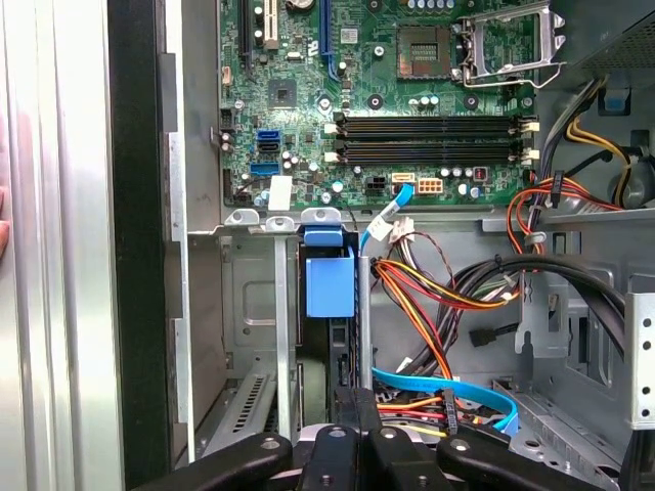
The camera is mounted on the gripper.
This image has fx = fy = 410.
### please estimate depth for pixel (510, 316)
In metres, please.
0.337

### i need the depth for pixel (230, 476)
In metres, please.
0.093

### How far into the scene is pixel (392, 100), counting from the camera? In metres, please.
0.317

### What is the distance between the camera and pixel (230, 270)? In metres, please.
0.335

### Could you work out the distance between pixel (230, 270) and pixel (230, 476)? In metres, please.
0.251

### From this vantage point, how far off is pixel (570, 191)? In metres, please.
0.282

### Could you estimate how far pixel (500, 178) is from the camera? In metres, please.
0.320

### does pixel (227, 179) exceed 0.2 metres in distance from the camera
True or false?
true

